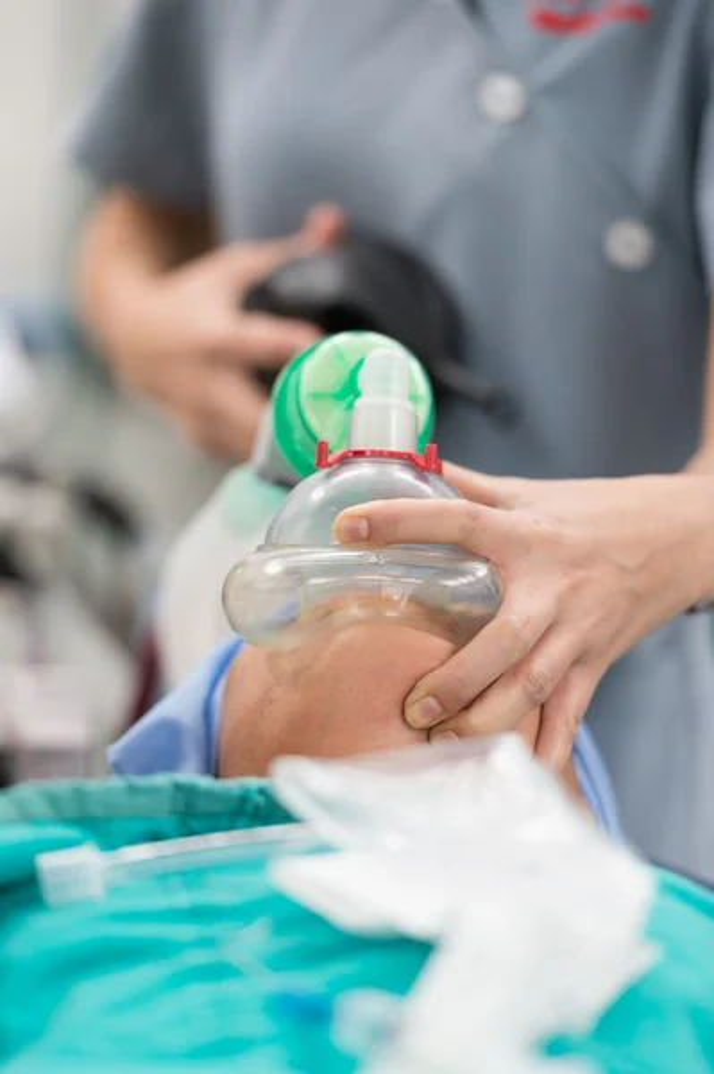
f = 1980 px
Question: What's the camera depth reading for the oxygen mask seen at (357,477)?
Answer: The camera is 75.9 centimetres from the oxygen mask seen at (357,477).

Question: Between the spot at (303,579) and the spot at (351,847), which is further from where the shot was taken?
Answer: The spot at (303,579) is farther.

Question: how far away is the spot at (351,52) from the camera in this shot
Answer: Approximately 105.0 centimetres.

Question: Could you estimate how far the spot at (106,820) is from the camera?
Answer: Looks like 71.2 centimetres.

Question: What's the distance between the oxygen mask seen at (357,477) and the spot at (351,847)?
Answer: Straight line: 17.5 centimetres.

